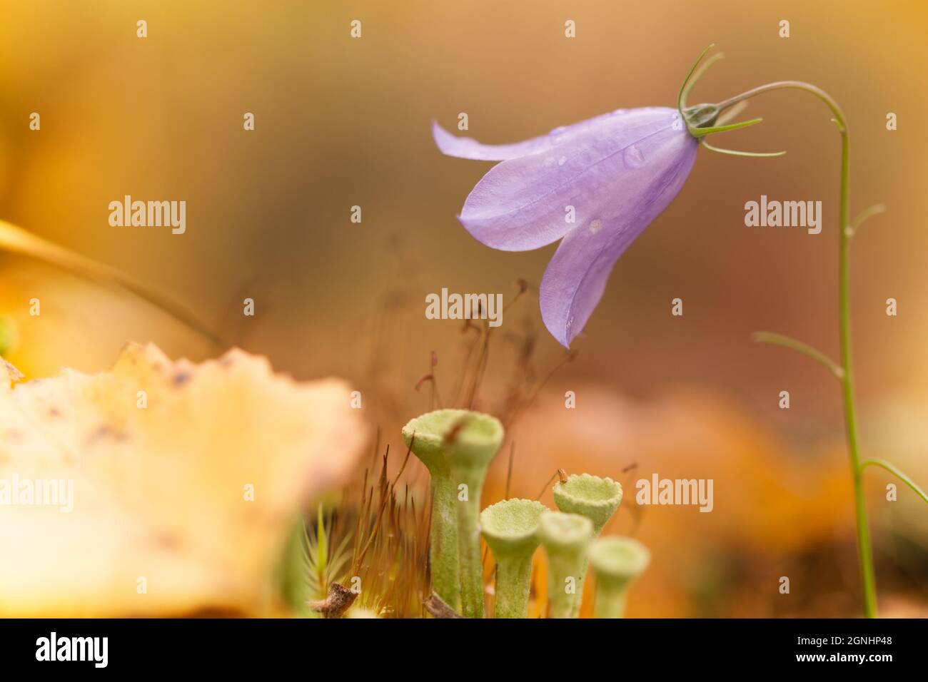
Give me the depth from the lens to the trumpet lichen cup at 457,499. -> 6.3 cm from the camera.
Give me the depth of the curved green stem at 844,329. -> 6.6 cm from the camera.
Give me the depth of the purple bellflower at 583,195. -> 6.7 cm from the camera.
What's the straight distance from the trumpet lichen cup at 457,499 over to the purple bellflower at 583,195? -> Looks like 2.4 cm.
